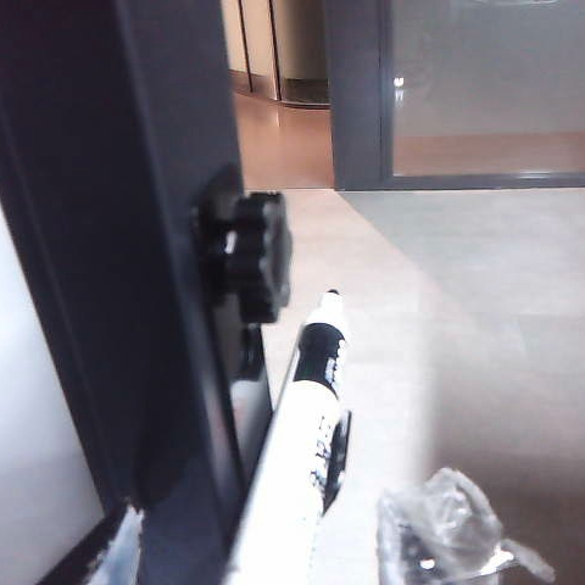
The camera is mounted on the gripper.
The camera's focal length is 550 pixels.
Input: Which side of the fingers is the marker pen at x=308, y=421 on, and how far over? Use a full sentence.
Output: The side offset from the fingertips to the marker pen at x=308, y=421 works out to 8 mm to the right.
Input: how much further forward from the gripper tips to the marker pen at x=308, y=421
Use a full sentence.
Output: Only counting the approach direction, the marker pen at x=308, y=421 is forward of the fingertip plane by 24 mm.
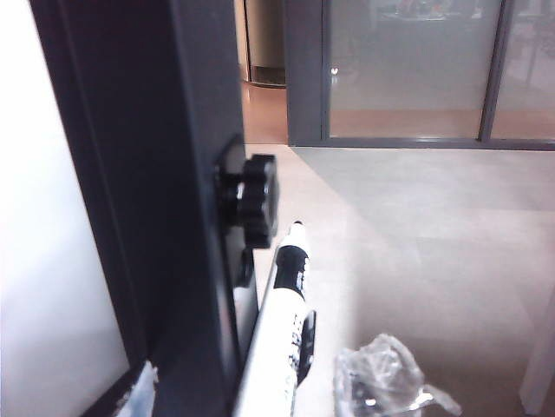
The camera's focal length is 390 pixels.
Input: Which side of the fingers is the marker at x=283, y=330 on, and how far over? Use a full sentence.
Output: The side offset from the fingertips to the marker at x=283, y=330 works out to 9 mm to the right.
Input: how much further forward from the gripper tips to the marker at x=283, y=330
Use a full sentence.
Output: Only counting the approach direction, the marker at x=283, y=330 is forward of the fingertip plane by 16 mm.
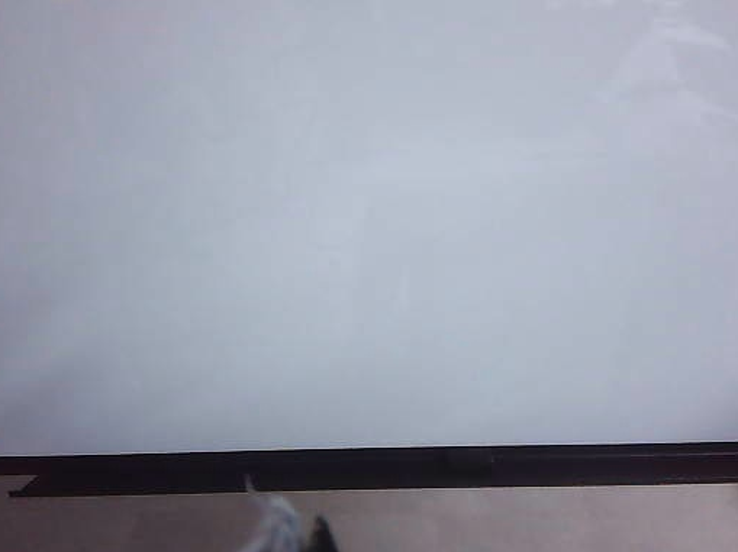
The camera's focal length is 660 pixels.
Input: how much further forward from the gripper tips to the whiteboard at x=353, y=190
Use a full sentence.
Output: Only counting the approach direction, the whiteboard at x=353, y=190 is forward of the fingertip plane by 317 mm.
